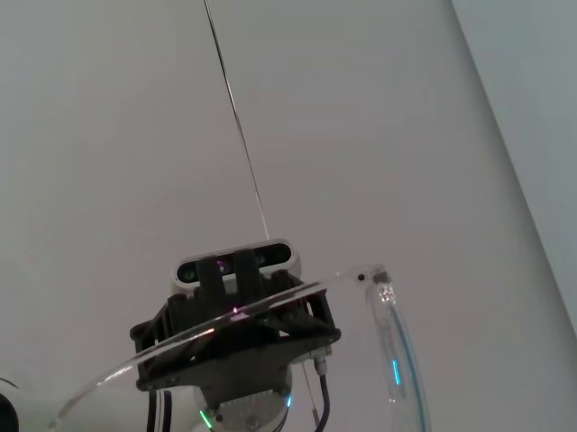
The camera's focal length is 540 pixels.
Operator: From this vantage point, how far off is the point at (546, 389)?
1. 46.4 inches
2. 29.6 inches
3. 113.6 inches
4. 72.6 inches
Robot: 2.
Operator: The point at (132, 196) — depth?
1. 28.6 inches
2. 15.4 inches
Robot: 1.
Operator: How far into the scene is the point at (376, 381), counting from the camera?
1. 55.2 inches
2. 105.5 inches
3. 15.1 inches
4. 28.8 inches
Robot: 4.
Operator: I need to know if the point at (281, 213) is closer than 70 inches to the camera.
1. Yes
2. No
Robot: 1.
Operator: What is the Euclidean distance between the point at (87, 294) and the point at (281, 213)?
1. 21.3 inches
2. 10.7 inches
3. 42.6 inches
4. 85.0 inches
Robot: 2.
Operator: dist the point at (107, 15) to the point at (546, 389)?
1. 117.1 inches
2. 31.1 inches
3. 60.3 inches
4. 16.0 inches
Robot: 2.
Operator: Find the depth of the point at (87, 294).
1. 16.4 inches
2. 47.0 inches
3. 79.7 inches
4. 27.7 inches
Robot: 4.
